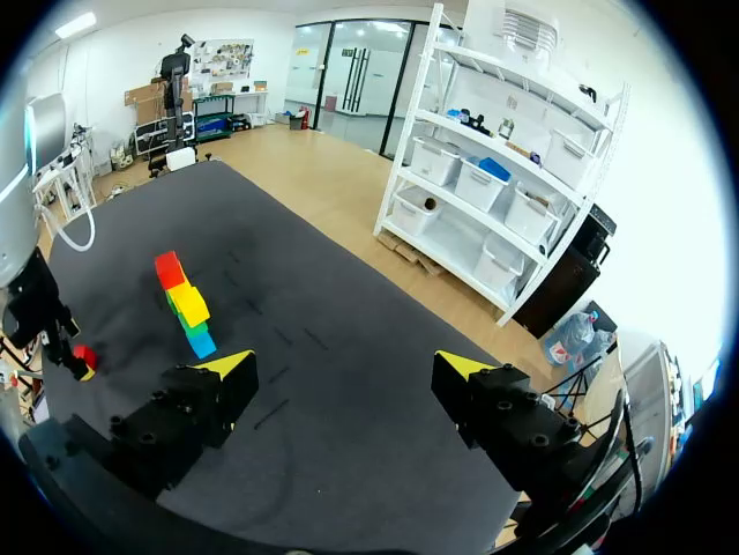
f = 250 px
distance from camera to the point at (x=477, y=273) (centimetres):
140.0
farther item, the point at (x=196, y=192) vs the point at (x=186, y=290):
point at (x=196, y=192)
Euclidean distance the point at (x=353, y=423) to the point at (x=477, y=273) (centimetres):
139.1
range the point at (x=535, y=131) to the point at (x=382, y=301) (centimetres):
159.9
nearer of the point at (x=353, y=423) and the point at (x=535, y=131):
point at (x=353, y=423)
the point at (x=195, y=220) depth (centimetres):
46.7
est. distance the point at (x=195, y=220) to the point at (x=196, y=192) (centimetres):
14.7
